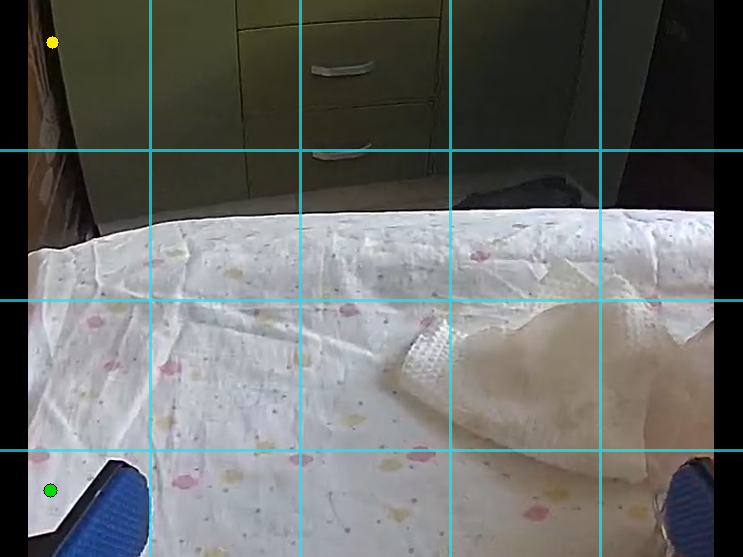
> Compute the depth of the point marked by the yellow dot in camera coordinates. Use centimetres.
The camera is 123.1 centimeters from the point marked by the yellow dot.
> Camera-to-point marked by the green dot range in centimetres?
Maybe 23.0 centimeters.
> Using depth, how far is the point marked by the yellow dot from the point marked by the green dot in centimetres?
Best guess: 131.4 centimeters.
